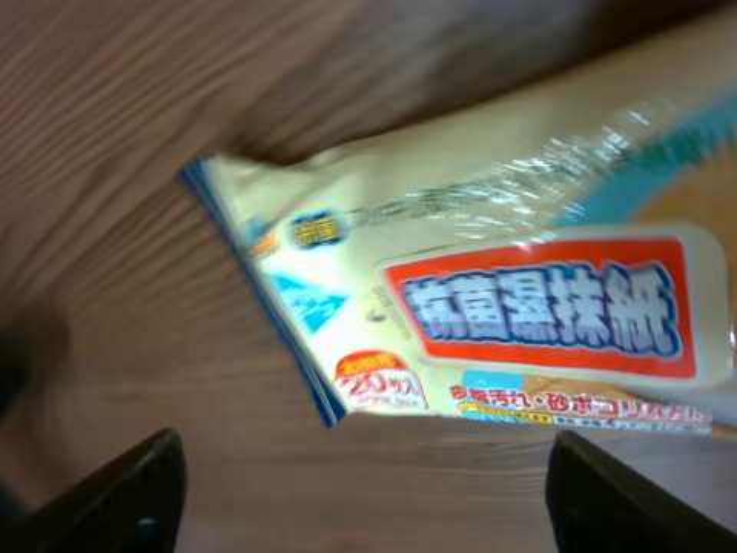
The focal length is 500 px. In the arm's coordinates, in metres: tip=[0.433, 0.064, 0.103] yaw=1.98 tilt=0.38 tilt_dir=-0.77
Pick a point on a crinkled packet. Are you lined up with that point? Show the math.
Crinkled packet: at (564, 260)
Spot straight below the gripper: (448, 269)
Offset right in the image ≈ 0.031 m
Offset up in the image ≈ 0.011 m
Image right, in the arm's axes = (cos(yaw), sin(yaw)) = (cos(1.98), sin(1.98)) = (-0.398, 0.917)
Image up, in the arm's axes = (-sin(yaw), cos(yaw)) = (-0.917, -0.398)
Move = offset right * image right + offset up * image up = 0.031 * (-0.398, 0.917) + 0.011 * (-0.917, -0.398) = (-0.022, 0.024) m
Target = tip + move = (0.433, 0.064) + (-0.022, 0.024) = (0.411, 0.088) m
Length of the move = sqrt((-0.022)^2 + 0.024^2) = 0.033 m
Lined up (within 0.02 m)? 0.033 >= 0.02, so no
